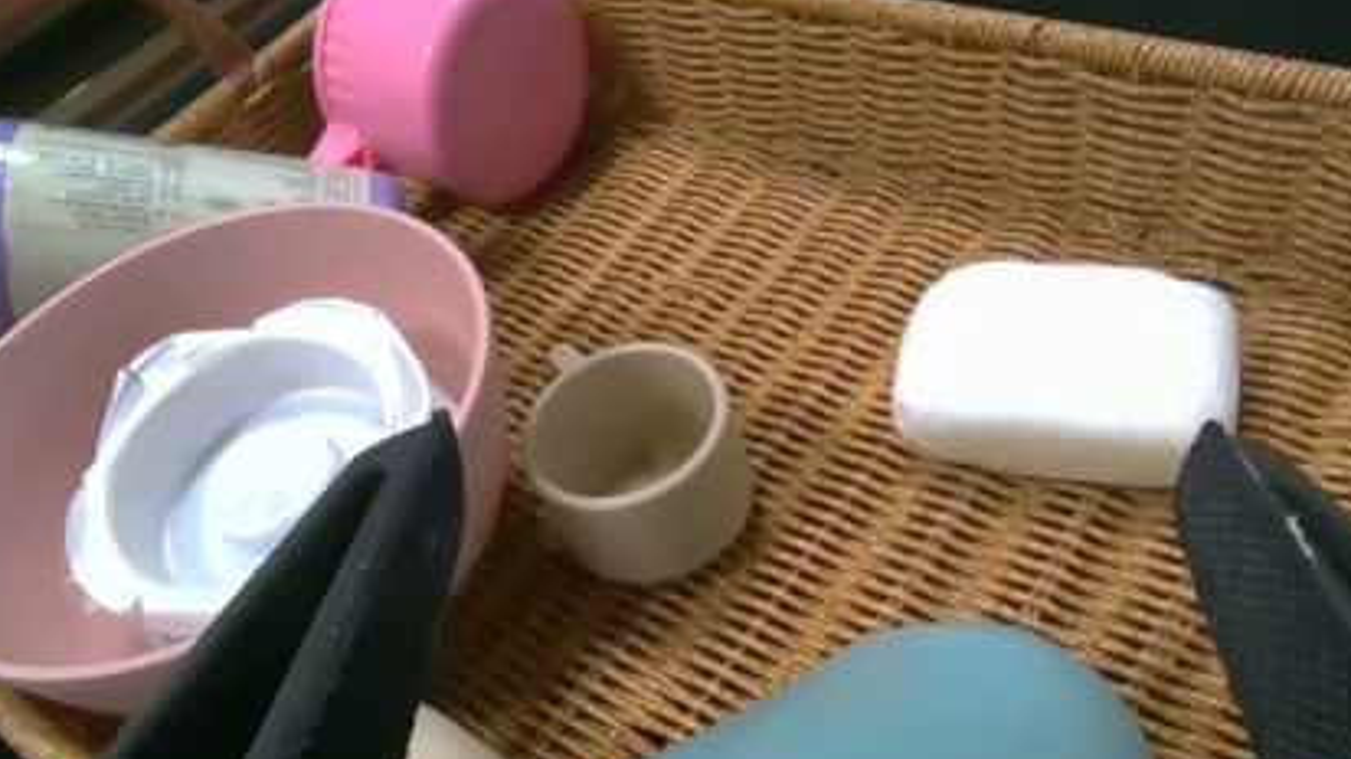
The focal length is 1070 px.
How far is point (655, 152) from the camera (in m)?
0.394
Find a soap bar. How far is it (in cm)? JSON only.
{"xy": [1068, 358], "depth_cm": 26.7}
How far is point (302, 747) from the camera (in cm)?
8.3
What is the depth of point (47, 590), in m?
0.265
